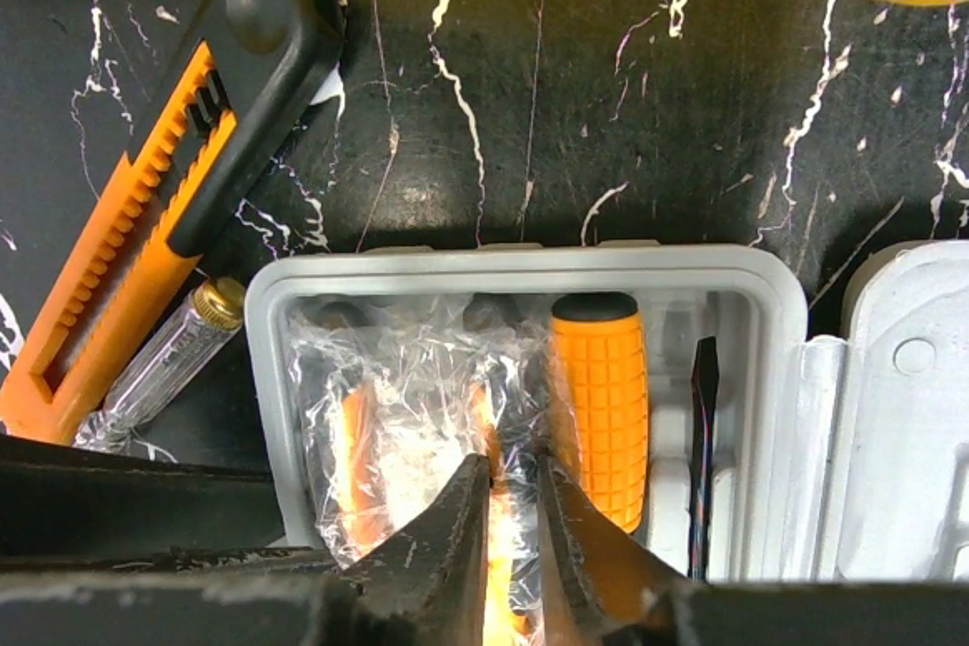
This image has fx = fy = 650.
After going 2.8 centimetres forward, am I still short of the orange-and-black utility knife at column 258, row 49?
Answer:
yes
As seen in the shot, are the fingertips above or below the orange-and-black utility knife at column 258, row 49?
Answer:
below
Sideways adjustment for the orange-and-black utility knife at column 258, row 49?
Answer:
5.2 centimetres to the left
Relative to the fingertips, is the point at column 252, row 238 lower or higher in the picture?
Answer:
higher
